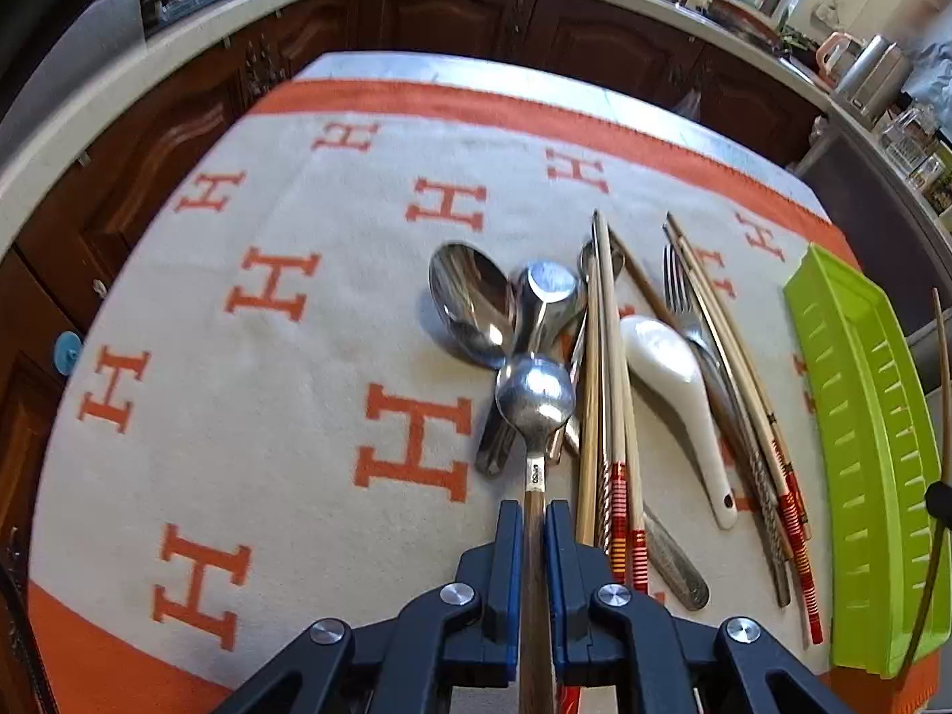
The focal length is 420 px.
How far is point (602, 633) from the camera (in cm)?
7.5
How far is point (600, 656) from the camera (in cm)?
6.8
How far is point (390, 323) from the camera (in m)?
0.19
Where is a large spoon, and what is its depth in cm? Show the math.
Position in the image: (473, 294)
Edge pixels: (443, 322), (510, 282)
Span in pixels = √((510 - 443)² + (322 - 282)²) = 78 px
True span ≈ 3.5 cm
Distance from the camera = focal length · true span / span in pixels = 420 · 3.5 / 78 = 18.8 cm
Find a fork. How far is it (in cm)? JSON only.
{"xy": [676, 281], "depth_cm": 24.3}
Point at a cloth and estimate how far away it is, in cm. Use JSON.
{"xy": [274, 413], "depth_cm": 15.6}
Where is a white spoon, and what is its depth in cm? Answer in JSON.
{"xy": [661, 358], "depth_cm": 19.6}
